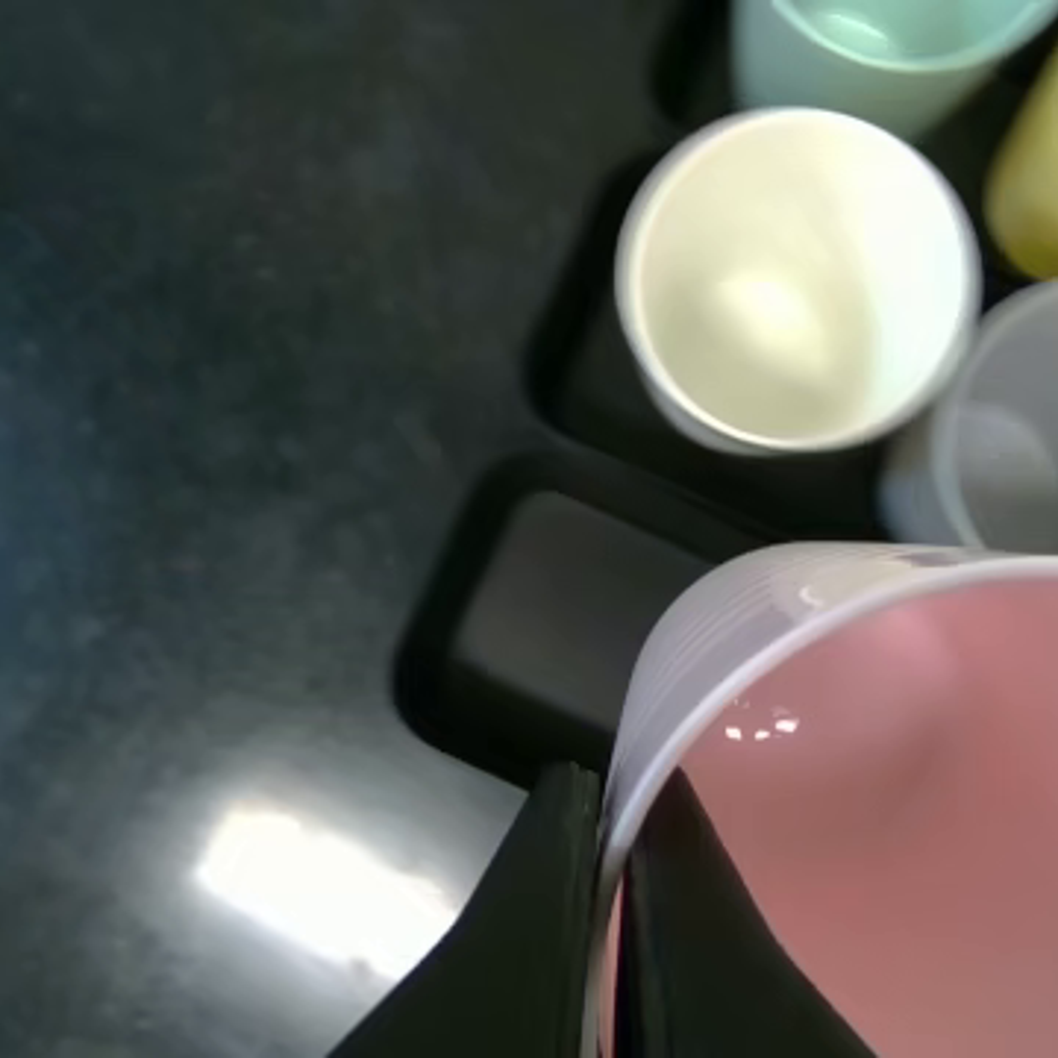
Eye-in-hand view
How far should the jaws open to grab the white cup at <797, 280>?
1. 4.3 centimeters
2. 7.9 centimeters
2

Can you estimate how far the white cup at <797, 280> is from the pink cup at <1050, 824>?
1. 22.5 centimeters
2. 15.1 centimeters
2

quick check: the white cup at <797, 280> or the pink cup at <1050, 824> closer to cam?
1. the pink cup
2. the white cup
1

